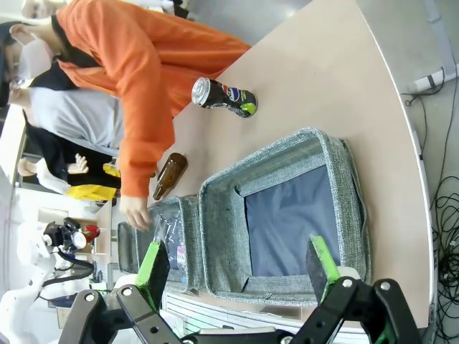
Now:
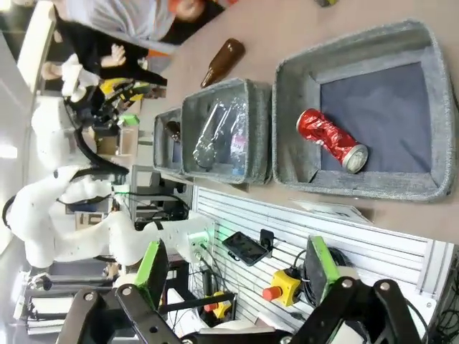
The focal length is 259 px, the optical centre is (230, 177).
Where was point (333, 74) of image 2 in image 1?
[253, 186]
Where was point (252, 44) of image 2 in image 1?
[192, 157]
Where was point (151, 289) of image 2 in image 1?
on the gripper
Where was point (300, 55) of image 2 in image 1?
[218, 175]
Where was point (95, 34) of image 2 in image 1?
[60, 141]
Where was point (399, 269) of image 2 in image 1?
out of view
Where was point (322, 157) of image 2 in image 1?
[252, 264]
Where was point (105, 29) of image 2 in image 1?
[68, 136]
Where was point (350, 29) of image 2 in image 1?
[267, 138]
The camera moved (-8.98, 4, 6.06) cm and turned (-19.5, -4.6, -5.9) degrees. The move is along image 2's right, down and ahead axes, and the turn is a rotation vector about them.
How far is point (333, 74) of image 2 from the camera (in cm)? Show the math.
Match in image 1: (253, 186)
Lens distortion: too large to triangulate
Estimated depth ≈ 40.6 cm
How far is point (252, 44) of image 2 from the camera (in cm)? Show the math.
Match in image 1: (192, 157)
Lens distortion: too large to triangulate
Estimated depth ≈ 62.2 cm
